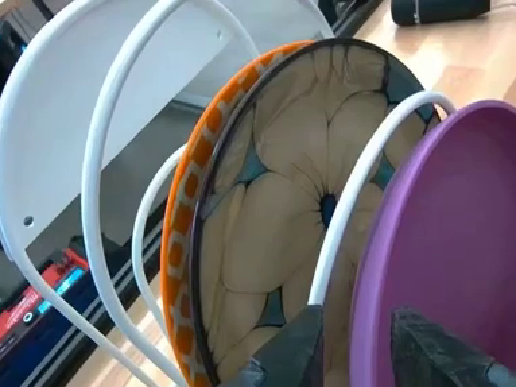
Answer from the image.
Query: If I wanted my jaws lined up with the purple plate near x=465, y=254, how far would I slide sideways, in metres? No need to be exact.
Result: 0.06 m to the right
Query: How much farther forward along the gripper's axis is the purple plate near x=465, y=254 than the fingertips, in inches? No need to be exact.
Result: 4 in
